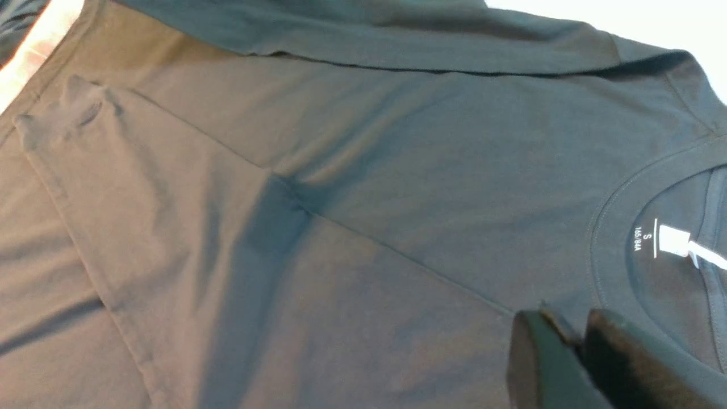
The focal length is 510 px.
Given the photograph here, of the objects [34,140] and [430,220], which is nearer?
[430,220]

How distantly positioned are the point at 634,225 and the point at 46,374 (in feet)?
1.380

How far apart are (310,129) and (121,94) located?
0.200 meters

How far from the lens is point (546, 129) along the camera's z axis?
400 millimetres

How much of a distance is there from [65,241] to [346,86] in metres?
0.265

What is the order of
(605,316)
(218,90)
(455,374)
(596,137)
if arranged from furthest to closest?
(218,90)
(596,137)
(455,374)
(605,316)

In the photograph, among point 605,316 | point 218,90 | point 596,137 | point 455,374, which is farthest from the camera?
point 218,90

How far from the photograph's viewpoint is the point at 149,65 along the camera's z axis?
51.0 cm

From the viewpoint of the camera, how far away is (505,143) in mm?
399

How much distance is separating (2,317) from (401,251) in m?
0.308

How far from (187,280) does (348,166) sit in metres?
0.149

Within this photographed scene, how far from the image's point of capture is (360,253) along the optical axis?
372 mm

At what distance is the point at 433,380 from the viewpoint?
320 millimetres

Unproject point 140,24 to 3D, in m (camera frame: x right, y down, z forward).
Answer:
(-0.234, -0.195, 0.543)

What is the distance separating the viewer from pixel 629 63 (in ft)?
1.328

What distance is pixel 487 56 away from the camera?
1.456 ft

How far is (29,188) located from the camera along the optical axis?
452mm

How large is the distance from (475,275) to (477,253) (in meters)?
0.017

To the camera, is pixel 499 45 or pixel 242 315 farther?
pixel 499 45

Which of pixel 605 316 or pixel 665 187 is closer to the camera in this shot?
pixel 605 316

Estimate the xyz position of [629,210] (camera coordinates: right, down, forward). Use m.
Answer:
(0.182, 0.000, 0.353)

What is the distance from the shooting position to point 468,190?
384 millimetres

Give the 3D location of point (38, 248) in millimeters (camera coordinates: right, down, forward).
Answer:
(-262, 31, 418)
